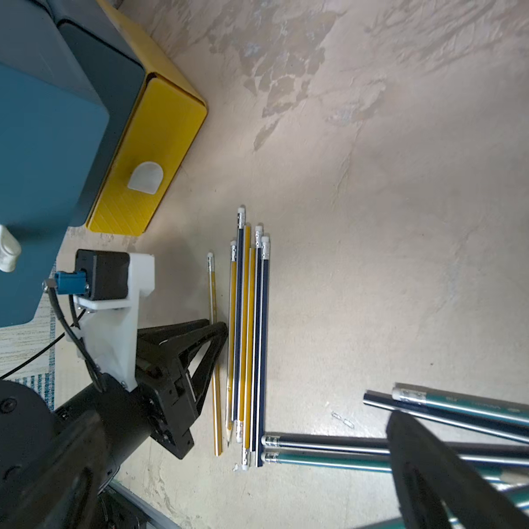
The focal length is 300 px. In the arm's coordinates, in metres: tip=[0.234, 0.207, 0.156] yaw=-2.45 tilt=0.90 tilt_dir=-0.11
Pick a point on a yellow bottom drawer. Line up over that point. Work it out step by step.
Yellow bottom drawer: at (147, 150)
Spot straight below the gripper: (385, 366)
Offset right in the image ≈ -0.213 m
Offset up in the image ≈ 0.189 m
Image right, in the arm's axes = (cos(yaw), sin(yaw)) = (cos(-2.45), sin(-2.45)) = (-0.770, -0.638)
Image up, in the arm's axes = (-sin(yaw), cos(yaw)) = (0.638, -0.770)
Move = offset right · image right + offset up · image up = -0.213 · (-0.770, -0.638) + 0.189 · (0.638, -0.770) = (0.285, -0.010) m
Target = tip + move = (0.234, 0.207) + (0.285, -0.010) = (0.519, 0.197) m
Length of the move = √(0.285² + (-0.010)²) = 0.285 m
Lined up already (within 0.02 m)? 0.285 ≥ 0.02, so no
